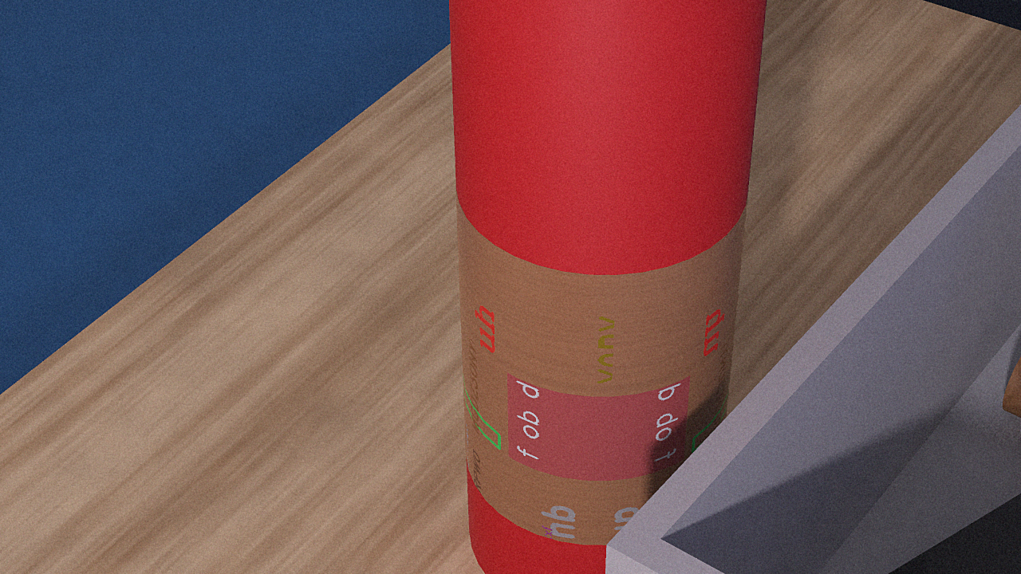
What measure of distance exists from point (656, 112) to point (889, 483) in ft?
0.769

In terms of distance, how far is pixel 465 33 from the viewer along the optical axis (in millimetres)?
472

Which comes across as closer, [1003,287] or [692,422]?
[692,422]

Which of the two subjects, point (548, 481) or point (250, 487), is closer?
point (548, 481)

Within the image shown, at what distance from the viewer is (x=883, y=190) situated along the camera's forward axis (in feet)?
2.557

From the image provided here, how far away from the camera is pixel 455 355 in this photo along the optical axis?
2.296 feet

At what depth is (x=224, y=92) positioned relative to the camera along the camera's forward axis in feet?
6.628

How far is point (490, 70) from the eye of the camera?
468 mm

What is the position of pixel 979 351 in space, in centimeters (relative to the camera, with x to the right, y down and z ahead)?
(17.9, 2.4, 66.9)

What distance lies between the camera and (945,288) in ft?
1.956

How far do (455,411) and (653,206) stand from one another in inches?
8.42

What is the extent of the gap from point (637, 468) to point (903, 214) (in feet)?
0.880

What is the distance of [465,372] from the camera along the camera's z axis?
0.567 metres

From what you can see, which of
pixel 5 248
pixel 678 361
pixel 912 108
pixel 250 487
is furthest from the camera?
pixel 5 248

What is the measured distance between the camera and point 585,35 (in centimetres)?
44.6

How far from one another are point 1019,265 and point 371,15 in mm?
1556

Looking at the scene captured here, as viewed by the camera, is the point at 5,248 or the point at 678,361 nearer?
the point at 678,361

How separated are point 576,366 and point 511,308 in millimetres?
26

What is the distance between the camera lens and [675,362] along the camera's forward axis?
1.725ft

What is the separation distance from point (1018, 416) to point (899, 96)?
0.224 metres

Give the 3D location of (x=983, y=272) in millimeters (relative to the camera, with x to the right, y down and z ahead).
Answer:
(170, -5, 629)

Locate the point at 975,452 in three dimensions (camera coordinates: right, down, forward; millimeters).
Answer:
(173, 62, 652)

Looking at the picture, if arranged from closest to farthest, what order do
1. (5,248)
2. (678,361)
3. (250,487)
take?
(678,361)
(250,487)
(5,248)
